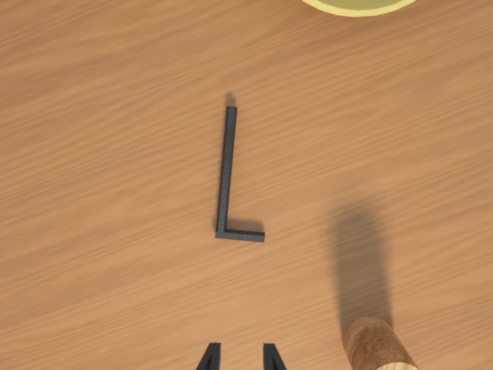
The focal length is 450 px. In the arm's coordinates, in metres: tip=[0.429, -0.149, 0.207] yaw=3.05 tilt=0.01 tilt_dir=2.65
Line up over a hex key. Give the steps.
Hex key: pixel (226, 184)
Spot straight below the gripper: (241, 209)
Error right in the picture ≈ -0.010 m
Error up in the picture ≈ 0.016 m
Picture right, in the arm's axes = (cos(yaw), sin(yaw)) = (cos(3.05), sin(3.05)) = (-0.996, 0.091)
Picture up, in the arm's axes = (-sin(yaw), cos(yaw)) = (-0.091, -0.996)
Move = error right × picture right + error up × picture up = -0.010 × (-0.996, 0.091) + 0.016 × (-0.091, -0.996) = (0.009, -0.017) m
New position = tip + move = (0.429, -0.149) + (0.009, -0.017) = (0.438, -0.166) m
Distance to move = √(0.009² + (-0.017)²) = 0.019 m
Lined up to begin with (within 0.02 m)? 0.019 < 0.02, so yes
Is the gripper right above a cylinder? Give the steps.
Cylinder: pixel (375, 347)
Spot straight below the gripper: (241, 209)
Error right in the picture ≈ 0.079 m
Error up in the picture ≈ -0.073 m
Picture right, in the arm's axes = (cos(yaw), sin(yaw)) = (cos(3.05), sin(3.05)) = (-0.996, 0.091)
Picture up, in the arm's axes = (-sin(yaw), cos(yaw)) = (-0.091, -0.996)
Move = error right × picture right + error up × picture up = 0.079 × (-0.996, 0.091) + (-0.073) × (-0.091, -0.996) = (-0.072, 0.080) m
New position = tip + move = (0.429, -0.149) + (-0.072, 0.080) = (0.357, -0.069) m
Distance to move = √((-0.072)² + 0.080²) = 0.108 m
Lined up (within 0.02 m)? 0.108 ≥ 0.02, so no
